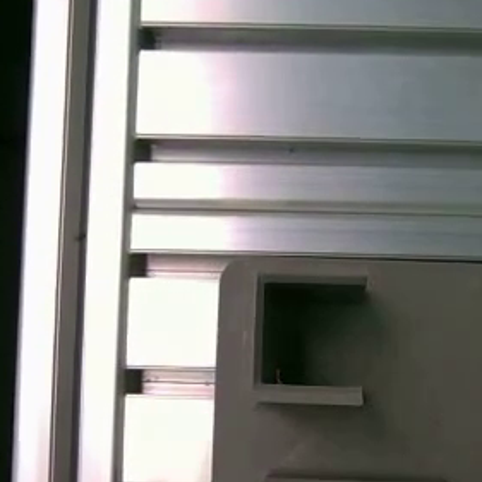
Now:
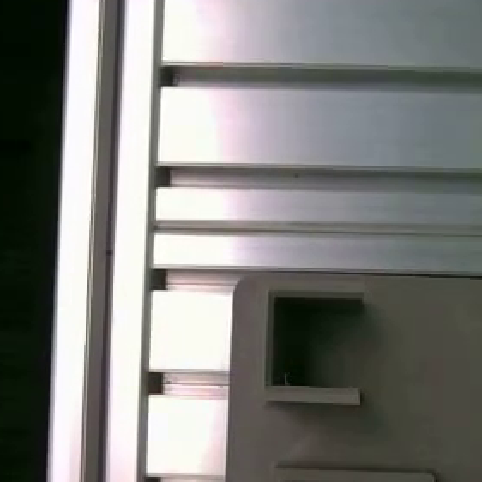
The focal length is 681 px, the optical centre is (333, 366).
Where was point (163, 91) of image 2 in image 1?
[142, 55]
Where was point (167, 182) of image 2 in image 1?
[146, 157]
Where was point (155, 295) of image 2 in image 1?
[133, 283]
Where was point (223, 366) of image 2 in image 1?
[209, 362]
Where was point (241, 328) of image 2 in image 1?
[228, 320]
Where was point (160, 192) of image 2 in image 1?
[138, 168]
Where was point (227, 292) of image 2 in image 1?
[213, 279]
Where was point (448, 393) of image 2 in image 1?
[461, 393]
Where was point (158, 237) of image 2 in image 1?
[136, 218]
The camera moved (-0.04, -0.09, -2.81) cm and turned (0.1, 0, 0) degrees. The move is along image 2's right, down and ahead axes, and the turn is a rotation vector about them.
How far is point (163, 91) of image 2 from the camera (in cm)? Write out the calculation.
In image 1: (142, 55)
Lens distortion: small
Corrected for the turn = (142, 55) rotated by (-0.1, 0, 0) degrees = (142, 56)
Disparity in y = 56 - 91 = -35 px
Pixels from centre = 56 - 366 = -310 px
Depth = (focal length × move down - pixels from centre × move ahead) / disparity = (681 × (-0.09) - (-310) × (-2.81)) / (-35) = (-61.29 - 871.1) / (-35) = -932.39 / (-35) = 26.6 cm
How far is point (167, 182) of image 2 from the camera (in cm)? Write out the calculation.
In image 1: (146, 157)
Lens distortion: small
Corrected for the turn = (146, 157) rotated by (-0.1, 0, 0) degrees = (146, 158)
Disparity in y = 158 - 182 = -24 px
Pixels from centre = 158 - 366 = -208 px
Depth = (focal length × move down - pixels from centre × move ahead) / disparity = (681 × (-0.09) - (-208) × (-2.81)) / (-24) = (-61.29 - 584.48) / (-24) = -645.77 / (-24) = 26.9 cm
